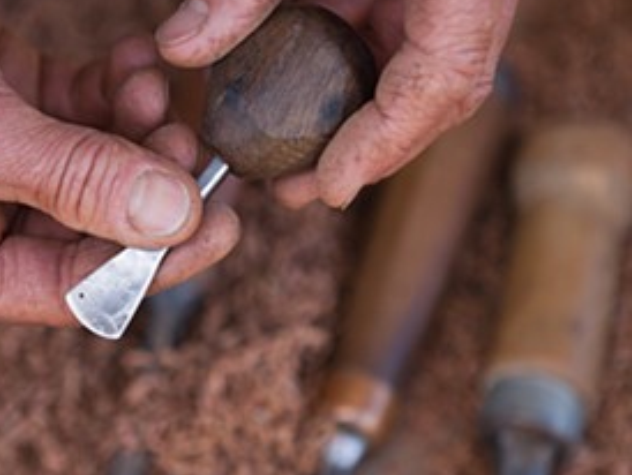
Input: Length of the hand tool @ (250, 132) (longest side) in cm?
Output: 10.5 cm
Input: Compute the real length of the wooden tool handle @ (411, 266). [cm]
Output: 12.3 cm
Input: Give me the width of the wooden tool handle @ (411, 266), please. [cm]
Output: 2.8 cm
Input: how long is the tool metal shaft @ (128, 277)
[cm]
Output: 5.7 cm
